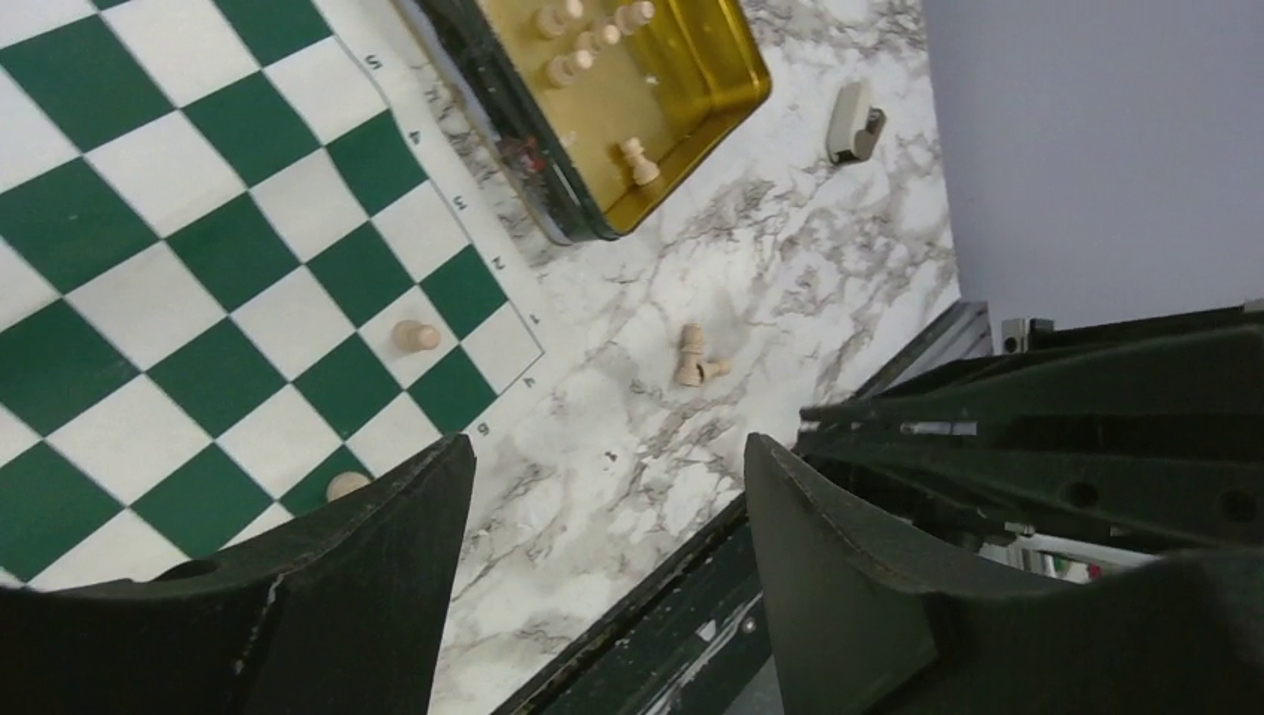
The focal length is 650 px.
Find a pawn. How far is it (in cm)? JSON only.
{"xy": [573, 63], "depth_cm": 34.3}
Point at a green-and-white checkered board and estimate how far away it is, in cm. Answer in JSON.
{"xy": [243, 212], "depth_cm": 26.6}
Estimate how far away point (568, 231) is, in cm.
35.2
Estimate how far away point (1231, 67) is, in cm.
53.3
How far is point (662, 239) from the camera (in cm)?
42.6
